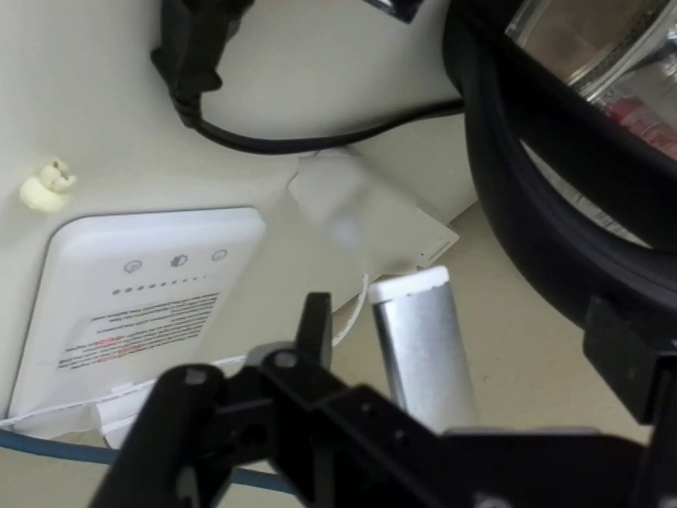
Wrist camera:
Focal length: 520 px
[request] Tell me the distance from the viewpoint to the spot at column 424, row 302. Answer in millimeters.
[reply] about 154 millimetres
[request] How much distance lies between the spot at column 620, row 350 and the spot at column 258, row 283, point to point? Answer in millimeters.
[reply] about 267 millimetres
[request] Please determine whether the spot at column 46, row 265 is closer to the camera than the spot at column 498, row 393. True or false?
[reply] true
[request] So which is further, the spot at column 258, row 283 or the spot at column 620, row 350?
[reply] the spot at column 258, row 283
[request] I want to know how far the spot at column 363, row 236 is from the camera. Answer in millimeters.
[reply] about 325 millimetres
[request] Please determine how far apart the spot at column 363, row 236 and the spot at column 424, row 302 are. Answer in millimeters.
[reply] about 173 millimetres
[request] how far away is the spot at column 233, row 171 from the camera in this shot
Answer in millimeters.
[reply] about 263 millimetres
